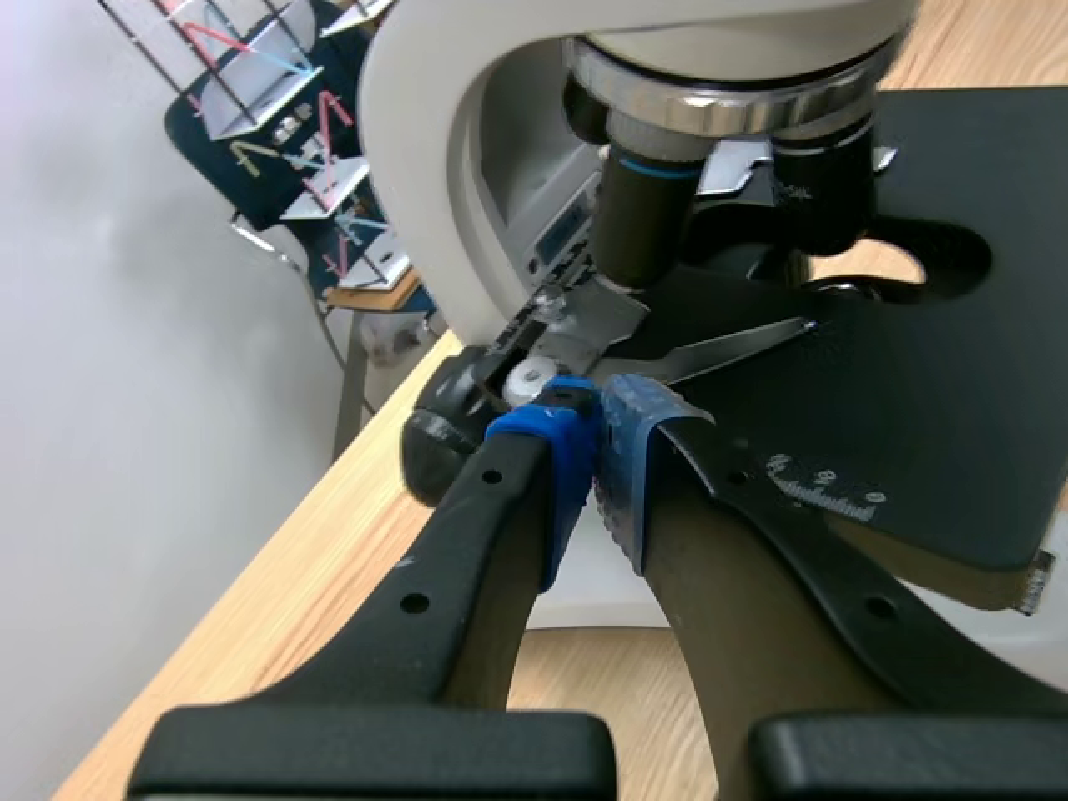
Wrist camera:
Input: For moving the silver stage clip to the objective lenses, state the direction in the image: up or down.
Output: up
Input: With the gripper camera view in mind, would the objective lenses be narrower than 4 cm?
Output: yes
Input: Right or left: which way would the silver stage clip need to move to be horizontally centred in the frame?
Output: left
